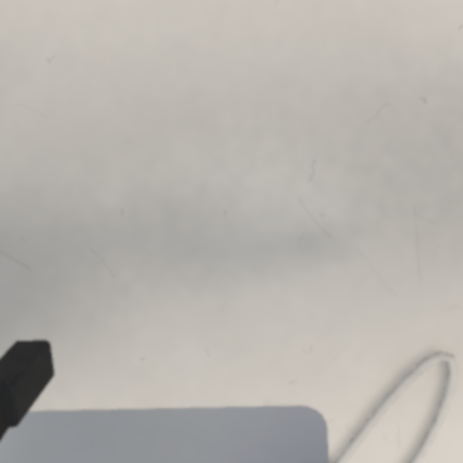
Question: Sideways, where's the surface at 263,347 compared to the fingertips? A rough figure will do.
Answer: 1 centimetre to the left.

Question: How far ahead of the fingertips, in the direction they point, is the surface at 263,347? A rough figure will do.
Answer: 8 centimetres.

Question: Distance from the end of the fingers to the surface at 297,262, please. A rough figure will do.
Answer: 8 centimetres.

